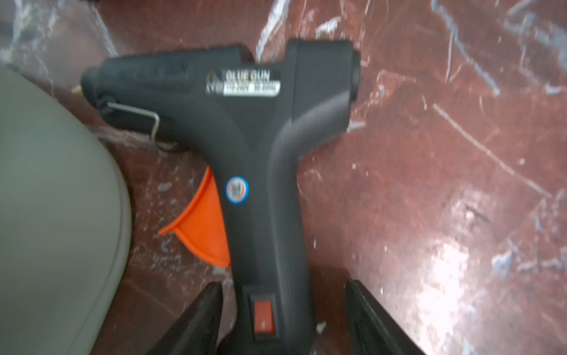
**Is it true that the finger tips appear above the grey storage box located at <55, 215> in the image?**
no

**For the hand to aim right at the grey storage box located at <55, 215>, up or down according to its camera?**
up

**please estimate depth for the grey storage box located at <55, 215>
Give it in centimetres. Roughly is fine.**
8 centimeters

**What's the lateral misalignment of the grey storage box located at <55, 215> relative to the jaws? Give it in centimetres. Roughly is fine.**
left by 9 centimeters

